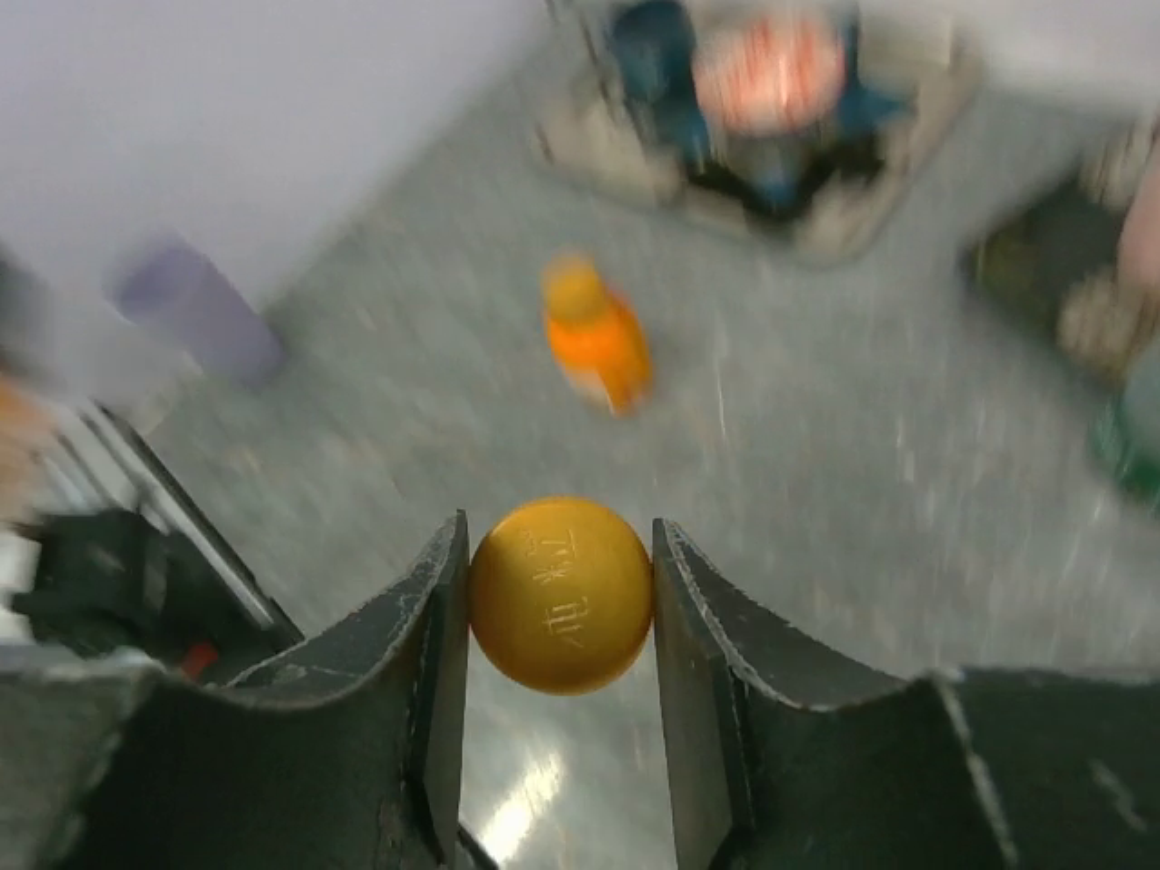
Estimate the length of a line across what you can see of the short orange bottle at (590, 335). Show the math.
Actual size ≈ 6.1 cm
Endpoints: (553, 354), (633, 314)
Size in the image = √((633 - 553)² + (354 - 314)²) = 89 px
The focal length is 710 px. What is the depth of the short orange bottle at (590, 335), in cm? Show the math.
Distance = focal length × actual size / size in the image = 710 × 6.1 / 89 = 48.7 cm
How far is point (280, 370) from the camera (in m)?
0.68
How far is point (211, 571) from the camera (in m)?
0.57
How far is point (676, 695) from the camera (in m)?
0.10
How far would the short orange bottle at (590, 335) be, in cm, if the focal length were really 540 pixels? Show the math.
Distance = focal length × actual size / size in the image = 540 × 6.1 / 89 = 37.0 cm
